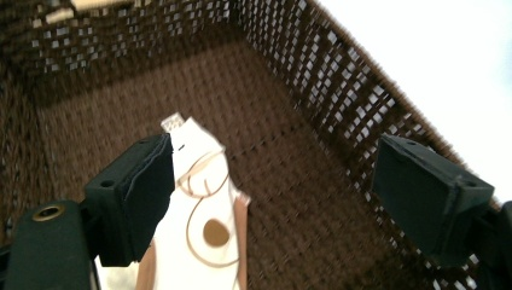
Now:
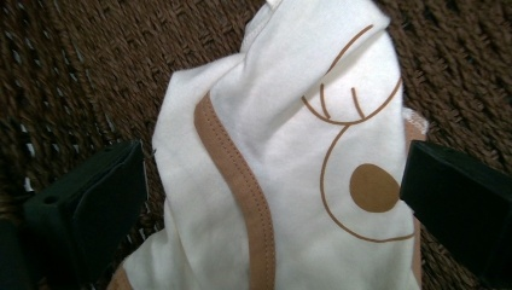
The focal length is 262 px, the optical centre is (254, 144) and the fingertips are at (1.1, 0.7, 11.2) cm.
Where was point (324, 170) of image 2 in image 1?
[189, 223]
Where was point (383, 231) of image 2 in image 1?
[221, 258]
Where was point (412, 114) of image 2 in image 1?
[240, 194]
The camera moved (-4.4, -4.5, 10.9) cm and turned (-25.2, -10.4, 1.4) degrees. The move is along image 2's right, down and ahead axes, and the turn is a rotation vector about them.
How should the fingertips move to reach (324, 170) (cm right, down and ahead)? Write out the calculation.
Match in image 1: (189, 223)
Lens distortion: small
With the camera's turn undone = (189, 223) rotated by (25.2, 10.4, -1.4) degrees = (240, 105)
Parallax in x = 240 - 324 = -84 px
Pixels from centre = 240 - 254 = -14 px
Depth = (focal length · move right - pixels from centre · move ahead) / parallax = (262 · (-4.4) - (-14) · 10.9) / (-84) = (-1152.8 - (-152.6)) / (-84) = -1000.2 / (-84) = 11.9 cm
Right of the camera = (x - centre x) · depth / focal length = (324 - 254) · 11.9 / 262 = 3.2 cm
Down from the camera = (y - centre y) · depth / focal length = (170 - 144) · 11.9 / 262 = 1.2 cm
From the fingertips = (right, down, depth) - fingertips = (3.2, 1.2, 11.9) - (1.1, 0.7, 11.2) = (2.1, 0.5, 0.7) cm
Would closing now pinch that exact spot? maybe
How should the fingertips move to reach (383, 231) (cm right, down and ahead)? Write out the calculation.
Match in image 1: (221, 258)
Lens distortion: small
With the camera's turn undone = (221, 258) rotated by (25.2, 10.4, -1.4) degrees = (271, 136)
Parallax in x = 271 - 383 = -112 px
Pixels from centre = 271 - 254 = 17 px
Depth = (focal length · move right - pixels from centre · move ahead) / parallax = (262 · (-4.4) - 17 · 10.9) / (-112) = (-1152.8 - 185.3) / (-112) = -1338.1 / (-112) = 11.9 cm
Right of the camera = (x - centre x) · depth / focal length = (383 - 254) · 11.9 / 262 = 5.9 cm
Down from the camera = (y - centre y) · depth / focal length = (231 - 144) · 11.9 / 262 = 4.0 cm
From the fingertips = (right, down, depth) - fingertips = (5.9, 4.0, 11.9) - (1.1, 0.7, 11.2) = (4.8, 3.3, 0.7) cm
Would closing now pinch that exact spot? no
